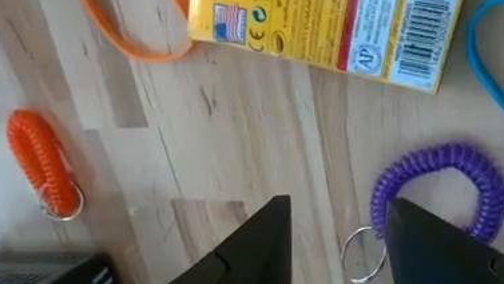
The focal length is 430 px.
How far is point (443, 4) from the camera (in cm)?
13.3
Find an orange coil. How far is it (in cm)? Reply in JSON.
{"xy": [47, 164], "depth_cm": 23.7}
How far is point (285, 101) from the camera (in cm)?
18.0
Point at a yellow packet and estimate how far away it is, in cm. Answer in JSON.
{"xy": [326, 16], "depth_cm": 14.6}
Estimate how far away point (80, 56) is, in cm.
21.1
